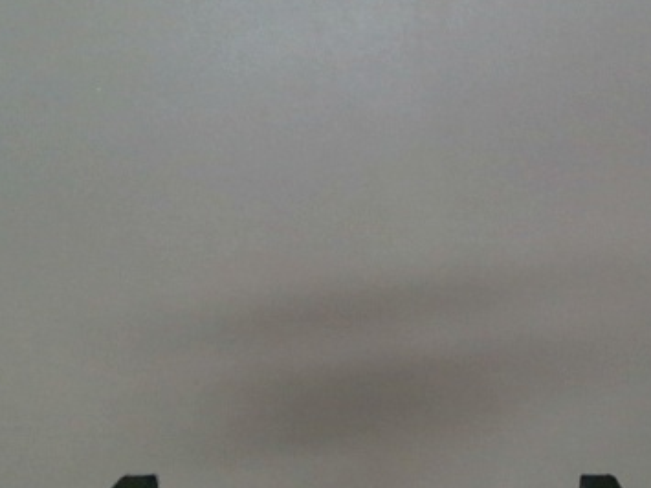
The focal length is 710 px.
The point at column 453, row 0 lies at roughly 57.7cm from the camera.
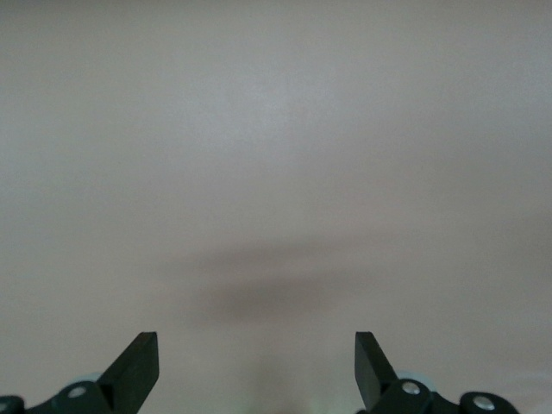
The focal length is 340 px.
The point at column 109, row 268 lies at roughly 63.3cm from the camera.
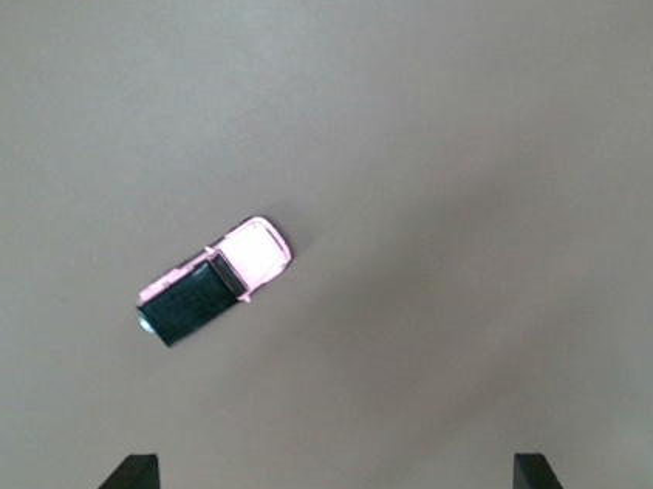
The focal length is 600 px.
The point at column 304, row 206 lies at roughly 51.7cm from the camera.
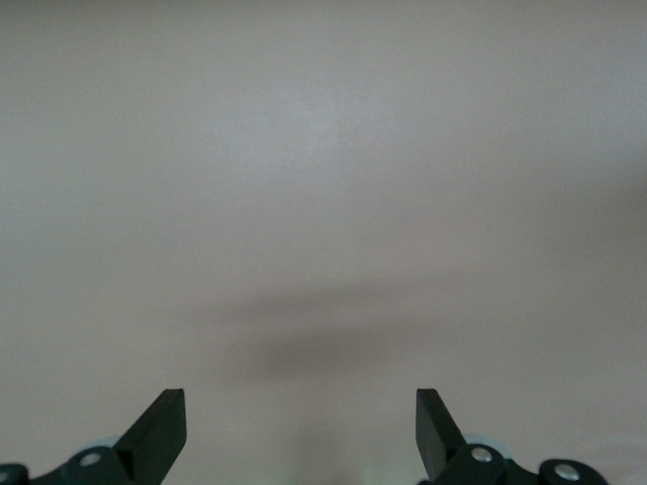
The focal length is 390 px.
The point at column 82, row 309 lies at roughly 63.3cm from the camera.
